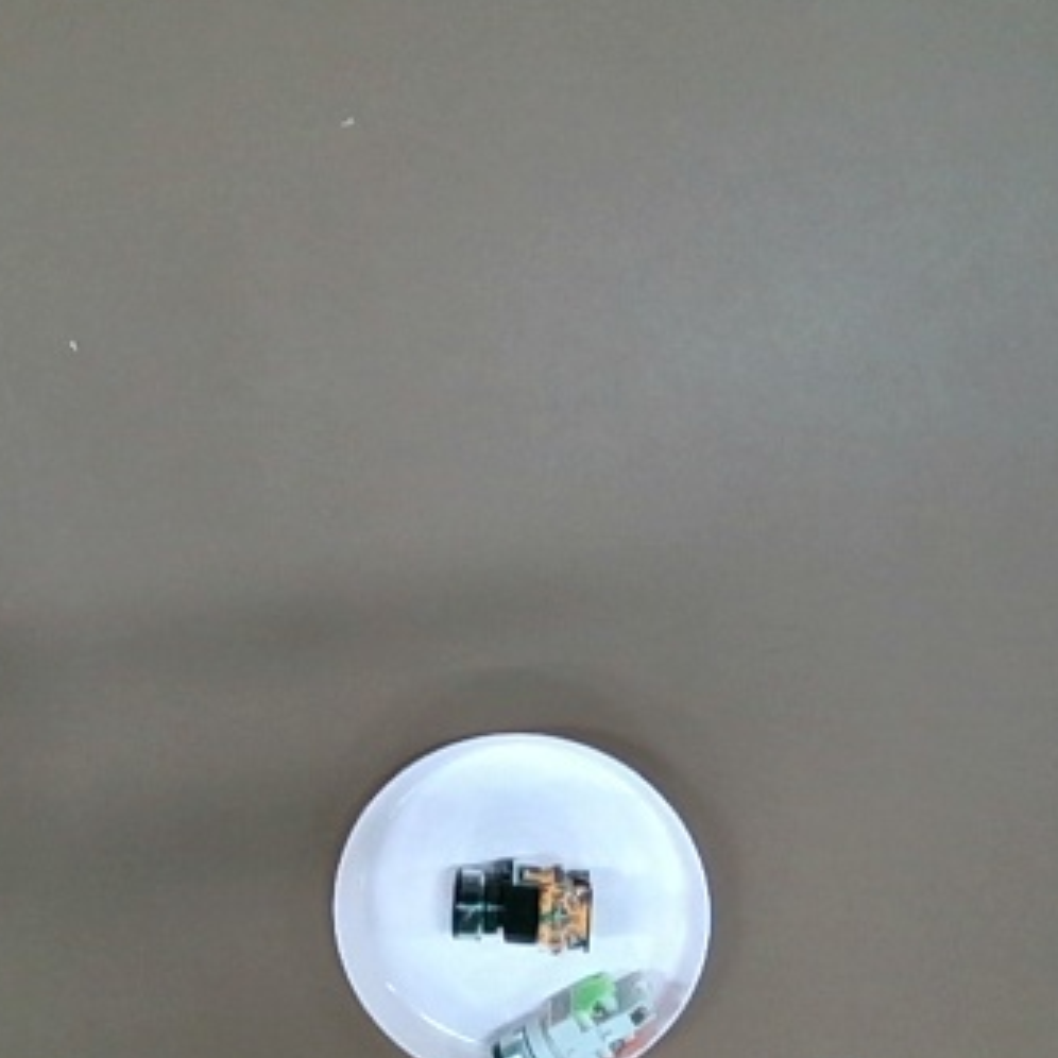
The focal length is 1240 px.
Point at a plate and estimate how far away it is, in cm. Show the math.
Pixel: (552, 801)
Edge pixels: (336, 914), (709, 914)
Span in the image = 709 - 336 = 373 px
Real span ≈ 18.3 cm
Distance = focal length × real span / span in the image = 1240 × 18.3 / 373 = 60.8 cm
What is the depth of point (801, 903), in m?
0.61
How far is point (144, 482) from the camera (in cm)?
59.7
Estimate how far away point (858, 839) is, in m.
0.60
